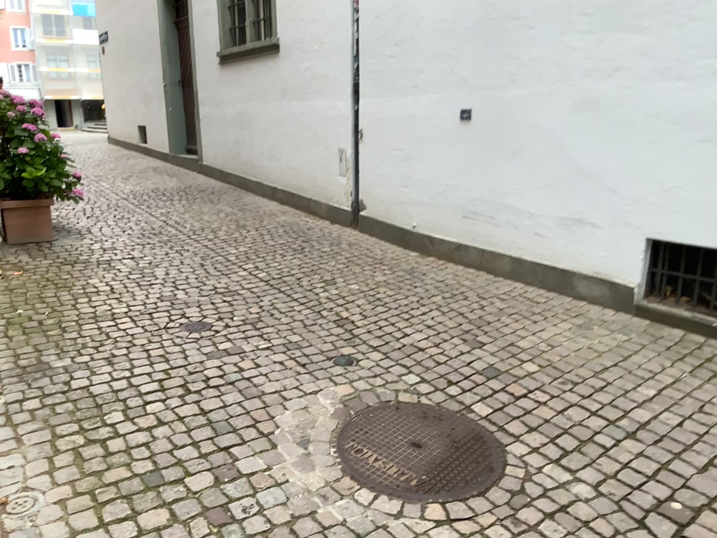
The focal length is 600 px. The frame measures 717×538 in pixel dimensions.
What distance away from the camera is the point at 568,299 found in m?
4.10

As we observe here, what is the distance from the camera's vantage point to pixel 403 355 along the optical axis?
11.2 feet

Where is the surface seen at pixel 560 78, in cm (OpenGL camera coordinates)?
(138, 127, -395)

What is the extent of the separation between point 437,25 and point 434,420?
329cm

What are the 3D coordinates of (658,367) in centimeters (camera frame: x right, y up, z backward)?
(162, -52, -317)

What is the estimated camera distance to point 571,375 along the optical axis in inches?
123

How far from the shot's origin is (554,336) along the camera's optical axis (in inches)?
141

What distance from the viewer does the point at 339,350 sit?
348 centimetres

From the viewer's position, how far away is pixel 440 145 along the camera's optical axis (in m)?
4.91

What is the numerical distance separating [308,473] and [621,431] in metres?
1.41

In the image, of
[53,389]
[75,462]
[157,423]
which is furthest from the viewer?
[53,389]

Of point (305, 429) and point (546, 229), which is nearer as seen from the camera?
point (305, 429)

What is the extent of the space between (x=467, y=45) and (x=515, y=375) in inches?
104

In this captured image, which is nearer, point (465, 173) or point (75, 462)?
point (75, 462)

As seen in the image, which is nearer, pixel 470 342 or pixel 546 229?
pixel 470 342

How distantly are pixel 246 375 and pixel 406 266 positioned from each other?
2.12 meters

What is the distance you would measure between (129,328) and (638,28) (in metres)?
3.54

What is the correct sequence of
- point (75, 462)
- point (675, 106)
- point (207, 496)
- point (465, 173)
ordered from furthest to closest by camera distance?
point (465, 173)
point (675, 106)
point (75, 462)
point (207, 496)

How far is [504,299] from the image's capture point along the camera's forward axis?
13.6 feet

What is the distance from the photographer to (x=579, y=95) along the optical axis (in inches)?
152

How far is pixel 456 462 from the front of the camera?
2.48 m

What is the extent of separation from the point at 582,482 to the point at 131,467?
1772mm

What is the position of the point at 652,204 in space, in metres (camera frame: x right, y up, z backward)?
(1.82, 0.39, -3.61)
